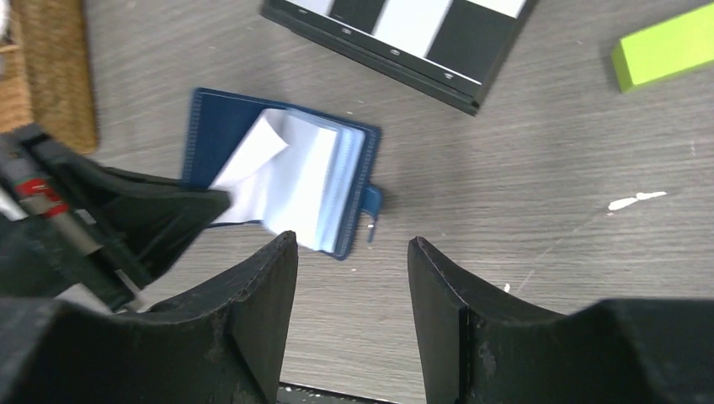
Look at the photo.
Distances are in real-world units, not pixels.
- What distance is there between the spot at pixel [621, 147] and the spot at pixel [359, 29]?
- 16.7cm
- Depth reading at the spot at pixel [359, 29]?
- 22.1cm
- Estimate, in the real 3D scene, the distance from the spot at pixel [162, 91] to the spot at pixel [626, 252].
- 39.7cm
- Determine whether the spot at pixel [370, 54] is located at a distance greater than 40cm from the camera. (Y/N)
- N
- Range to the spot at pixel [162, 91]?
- 34.9cm
